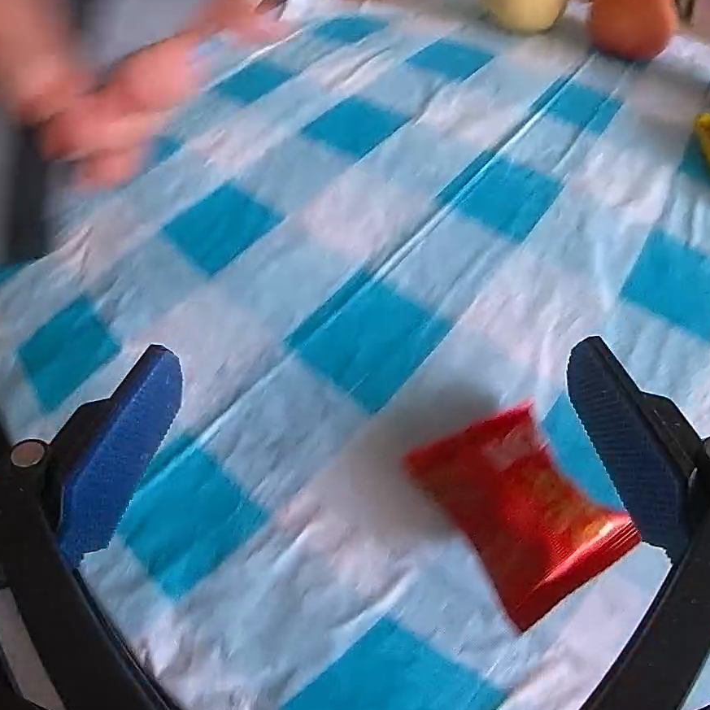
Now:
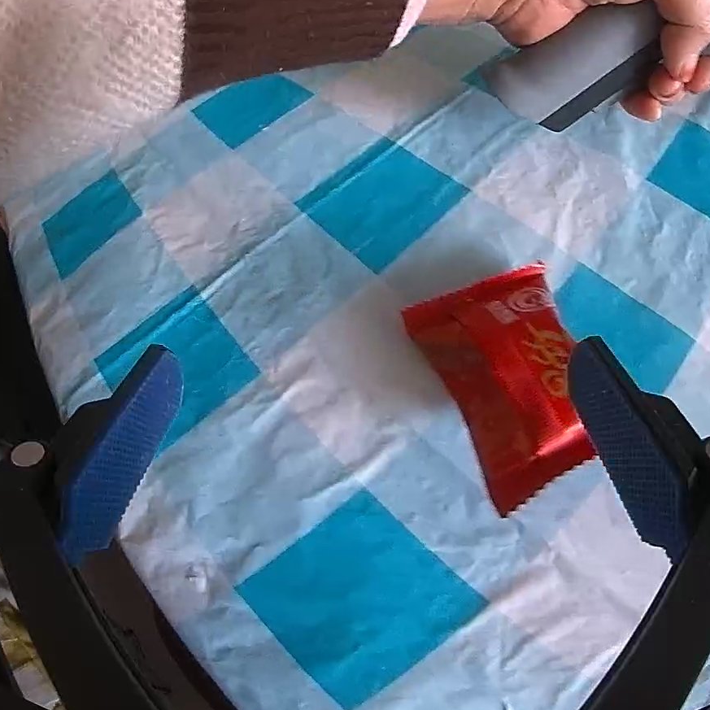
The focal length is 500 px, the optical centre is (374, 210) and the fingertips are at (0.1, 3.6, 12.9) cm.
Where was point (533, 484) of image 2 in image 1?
[543, 605]
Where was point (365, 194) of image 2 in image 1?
[351, 331]
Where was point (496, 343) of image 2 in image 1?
[497, 483]
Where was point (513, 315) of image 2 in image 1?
[511, 458]
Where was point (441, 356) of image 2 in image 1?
[445, 495]
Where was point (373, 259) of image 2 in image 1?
[369, 399]
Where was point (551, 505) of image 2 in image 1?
[556, 608]
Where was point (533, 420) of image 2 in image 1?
[539, 551]
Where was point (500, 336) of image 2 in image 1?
[500, 476]
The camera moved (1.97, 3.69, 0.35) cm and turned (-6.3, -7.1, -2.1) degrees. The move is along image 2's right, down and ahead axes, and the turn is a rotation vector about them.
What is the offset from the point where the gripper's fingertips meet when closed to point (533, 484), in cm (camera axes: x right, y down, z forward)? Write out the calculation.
Same point in image 1: (543, 605)
Lens distortion: too large to triangulate
Depth by eye ≈ 11.1 cm
Right of the camera ≈ 4.2 cm
Down from the camera ≈ 7.1 cm
Offset = (right, down, depth) - fingertips = (4.2, 7.1, 11.1) - (0.1, 3.6, 12.9) = (4.1, 3.5, -1.8) cm
Would closing now pinch that exact spot? no
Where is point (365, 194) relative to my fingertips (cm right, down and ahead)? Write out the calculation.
Same point in image 1: (351, 331)
Lens distortion: small
Corrected for the turn = (351, 331) rotated by (6.3, 7.1, 2.1) degrees = (410, 274)
Shift in y = 274 - 194 = 80 px
Pixels from centre = 274 - 210 = 64 px
Depth = (focal length * move down - pixels from centre * move ahead) / shift = (500 * 3.69 - 64 * 0.35) / 80 = (1845 - 22.4) / 80 = 1822.6 / 80 = 22.8 cm
Right of the camera = (x - centre x) * depth / focal length = (365 - 374) * 22.8 / 500 = -0.4 cm
Down from the camera = (y - centre y) * depth / focal length = (194 - 210) * 22.8 / 500 = -0.7 cm
Offset = (right, down, depth) - fingertips = (-0.4, -0.7, 22.8) - (0.1, 3.6, 12.9) = (-0.5, -4.3, 9.9) cm
Would closing now pinch that exact spot? no
